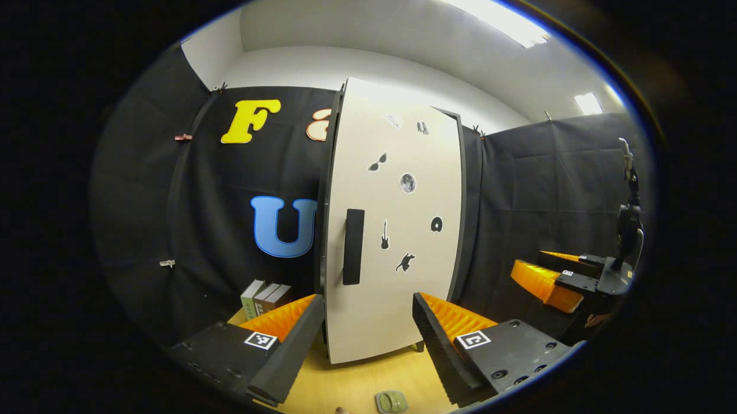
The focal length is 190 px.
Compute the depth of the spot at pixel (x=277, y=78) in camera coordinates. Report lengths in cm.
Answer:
About 80.7 centimeters.
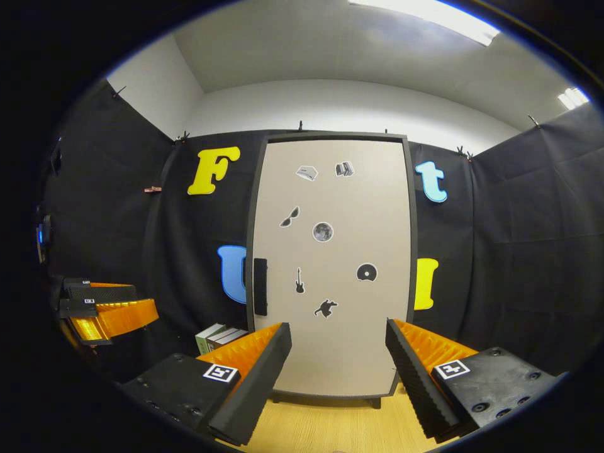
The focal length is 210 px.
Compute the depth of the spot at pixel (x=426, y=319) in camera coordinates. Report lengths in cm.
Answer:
About 84.8 centimeters.
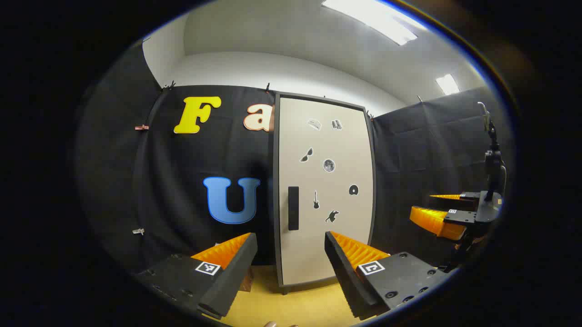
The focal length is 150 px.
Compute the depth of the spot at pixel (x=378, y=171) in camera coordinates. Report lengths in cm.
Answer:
About 118.4 centimeters.
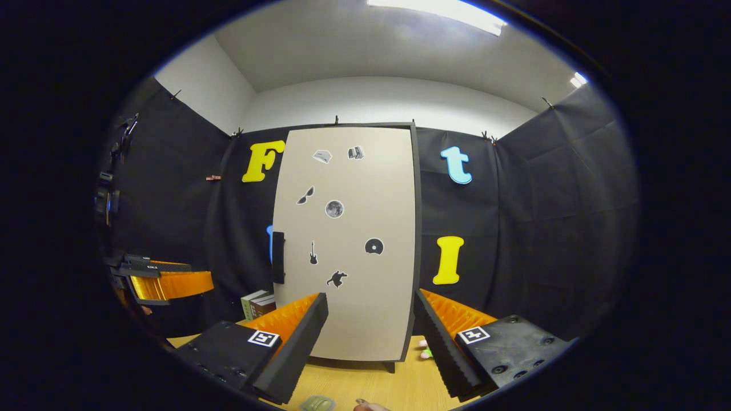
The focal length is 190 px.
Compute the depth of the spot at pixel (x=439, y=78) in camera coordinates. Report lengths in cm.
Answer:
About 142.1 centimeters.
